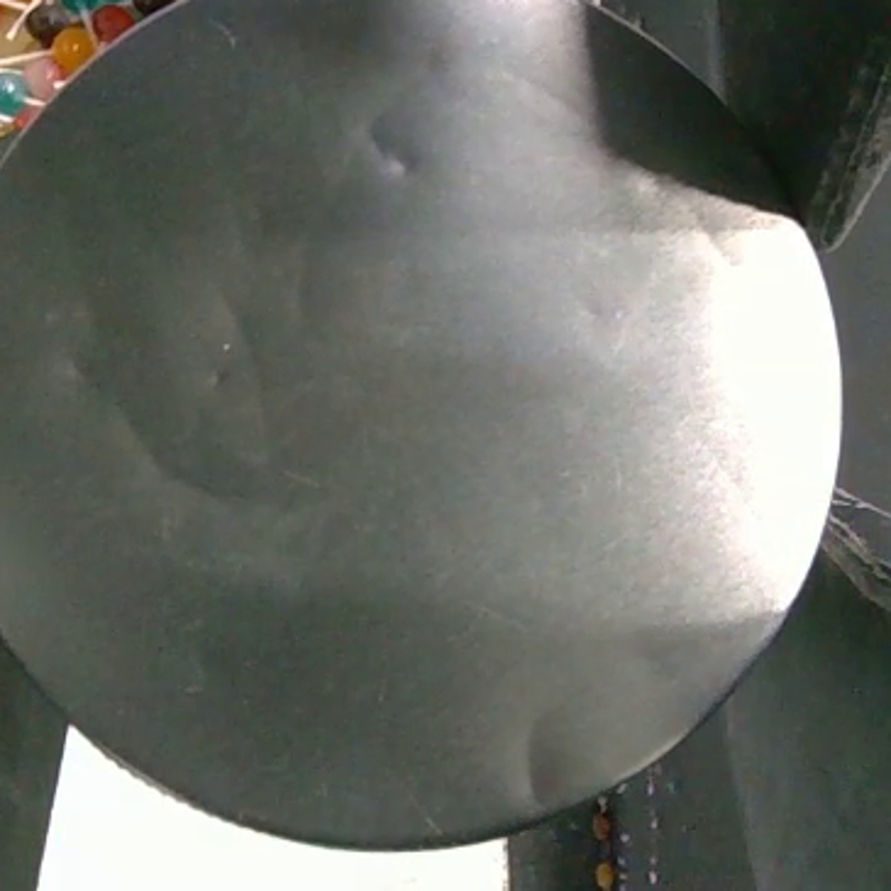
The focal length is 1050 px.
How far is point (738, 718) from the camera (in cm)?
11.8
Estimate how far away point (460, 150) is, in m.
0.100
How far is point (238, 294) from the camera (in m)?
0.096
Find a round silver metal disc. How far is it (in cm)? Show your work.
Position in the image: (386, 340)
Endpoints: (163, 12), (603, 787)
Apparent span = sqrt((603 - 163)**2 + (787 - 12)**2) = 891 px
Actual span ~ 8.1 cm
Depth = focal length * actual span / apparent span = 1050 * 8.1 / 891 = 9.5 cm
